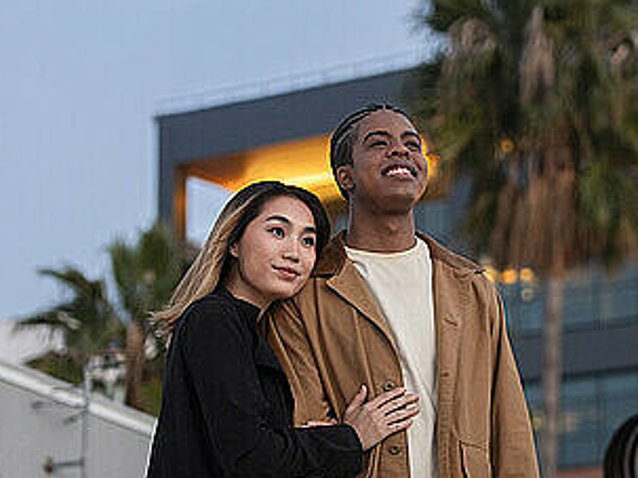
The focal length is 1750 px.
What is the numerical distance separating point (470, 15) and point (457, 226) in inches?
125

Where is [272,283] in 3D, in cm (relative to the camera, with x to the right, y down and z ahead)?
(-10, 10, 392)

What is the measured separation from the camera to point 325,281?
3970 millimetres

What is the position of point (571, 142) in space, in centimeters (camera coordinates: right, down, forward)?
(326, -125, 2247)

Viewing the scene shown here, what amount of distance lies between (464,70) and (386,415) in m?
18.4

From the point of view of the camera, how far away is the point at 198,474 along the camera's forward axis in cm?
371

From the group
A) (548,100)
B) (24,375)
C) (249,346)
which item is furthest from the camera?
(548,100)

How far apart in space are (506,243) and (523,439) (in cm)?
1883

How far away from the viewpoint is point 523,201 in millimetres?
22422

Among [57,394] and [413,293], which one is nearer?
[413,293]

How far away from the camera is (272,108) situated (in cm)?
4474

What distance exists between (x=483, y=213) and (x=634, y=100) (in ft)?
8.02

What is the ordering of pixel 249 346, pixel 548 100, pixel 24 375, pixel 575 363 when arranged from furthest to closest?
pixel 575 363, pixel 548 100, pixel 24 375, pixel 249 346

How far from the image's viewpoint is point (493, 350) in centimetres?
397

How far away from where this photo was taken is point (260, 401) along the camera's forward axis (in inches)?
146

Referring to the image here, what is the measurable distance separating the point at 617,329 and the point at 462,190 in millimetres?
4986

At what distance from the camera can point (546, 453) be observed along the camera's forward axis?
22.7m

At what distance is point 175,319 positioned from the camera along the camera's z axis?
398 centimetres

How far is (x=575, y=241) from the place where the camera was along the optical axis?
22482mm

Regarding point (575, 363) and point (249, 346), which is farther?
point (575, 363)

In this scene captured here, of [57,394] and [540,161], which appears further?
[540,161]

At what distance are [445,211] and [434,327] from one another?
3773cm

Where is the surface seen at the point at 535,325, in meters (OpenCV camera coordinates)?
(5.03, 2.00, 40.34)
